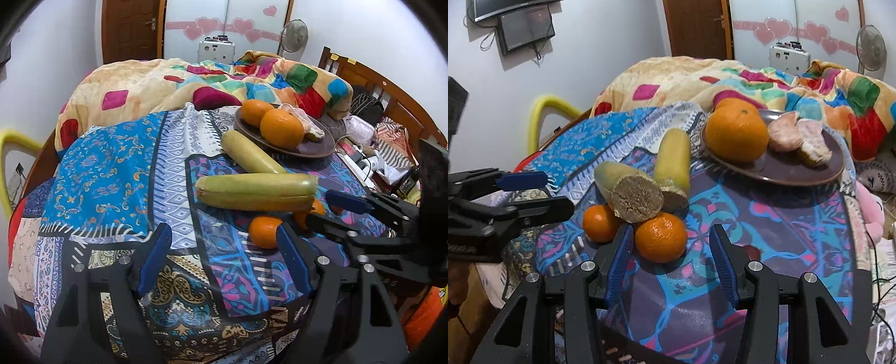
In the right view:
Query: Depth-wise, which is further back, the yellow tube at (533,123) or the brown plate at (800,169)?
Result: The yellow tube
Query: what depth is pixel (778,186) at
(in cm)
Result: Around 17.6 cm
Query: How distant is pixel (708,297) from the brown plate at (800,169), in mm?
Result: Around 167 mm
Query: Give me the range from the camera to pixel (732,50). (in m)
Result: Around 1.576 m
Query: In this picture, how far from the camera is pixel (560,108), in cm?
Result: Around 116.6 cm
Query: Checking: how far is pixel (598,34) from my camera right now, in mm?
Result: Around 1265 mm
